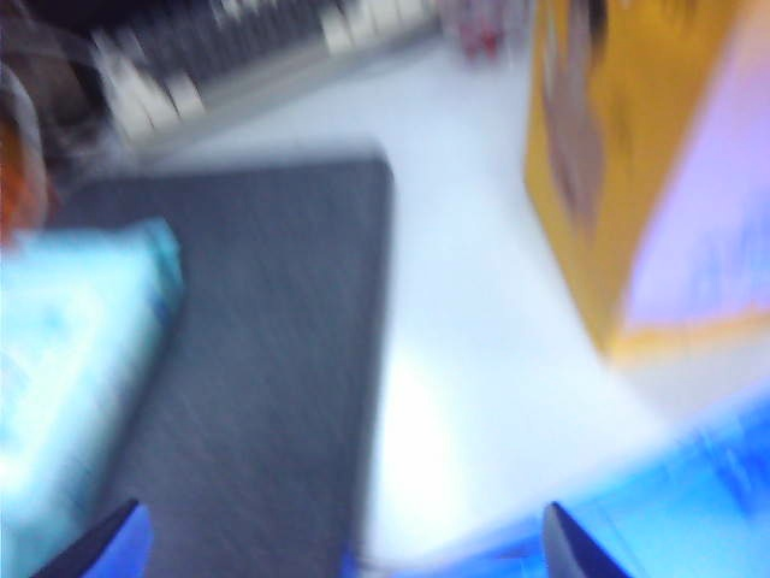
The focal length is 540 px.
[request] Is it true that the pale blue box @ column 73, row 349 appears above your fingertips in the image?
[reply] yes
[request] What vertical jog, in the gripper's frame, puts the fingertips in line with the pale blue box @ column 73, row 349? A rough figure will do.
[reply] down 9 cm
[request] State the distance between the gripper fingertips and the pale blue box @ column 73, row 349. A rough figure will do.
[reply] roughly 25 cm
